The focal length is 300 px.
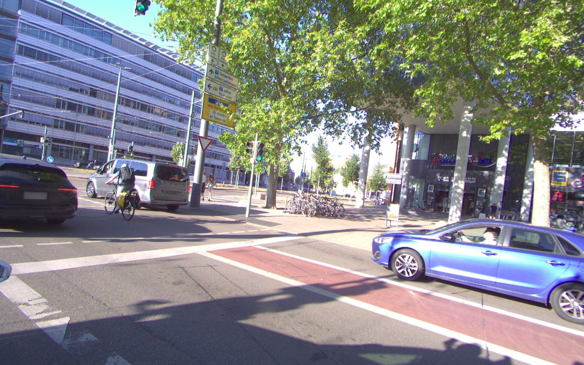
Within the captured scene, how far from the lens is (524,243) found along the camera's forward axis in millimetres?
5322

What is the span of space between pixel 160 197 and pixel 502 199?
94.4 ft

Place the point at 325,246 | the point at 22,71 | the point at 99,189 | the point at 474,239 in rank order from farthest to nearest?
the point at 22,71 > the point at 99,189 > the point at 325,246 > the point at 474,239

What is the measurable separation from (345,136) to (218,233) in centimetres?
1113

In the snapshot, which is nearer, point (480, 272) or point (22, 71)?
point (480, 272)

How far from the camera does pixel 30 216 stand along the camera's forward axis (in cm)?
568

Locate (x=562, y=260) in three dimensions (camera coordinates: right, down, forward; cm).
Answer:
(449, 111, 501)

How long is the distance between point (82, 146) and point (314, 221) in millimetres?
56632

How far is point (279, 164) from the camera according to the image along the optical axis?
15.6 meters

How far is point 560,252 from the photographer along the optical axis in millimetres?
5160

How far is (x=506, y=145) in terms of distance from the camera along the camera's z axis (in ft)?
88.7

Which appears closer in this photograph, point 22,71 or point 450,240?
point 450,240

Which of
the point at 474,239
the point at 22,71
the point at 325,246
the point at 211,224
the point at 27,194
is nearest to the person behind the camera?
the point at 27,194

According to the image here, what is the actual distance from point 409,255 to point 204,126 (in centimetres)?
7429

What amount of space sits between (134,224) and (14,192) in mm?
3297

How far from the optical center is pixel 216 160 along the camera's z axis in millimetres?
78920

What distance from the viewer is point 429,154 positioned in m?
38.2

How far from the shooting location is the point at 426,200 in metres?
35.5

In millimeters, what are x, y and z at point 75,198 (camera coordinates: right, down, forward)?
(-4690, 153, 6456)

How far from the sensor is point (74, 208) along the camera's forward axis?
6.42m

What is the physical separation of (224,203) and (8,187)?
42.3 ft

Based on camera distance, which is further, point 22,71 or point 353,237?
point 22,71

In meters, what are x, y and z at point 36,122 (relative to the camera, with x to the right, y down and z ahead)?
(-41.09, -10.47, 48.04)
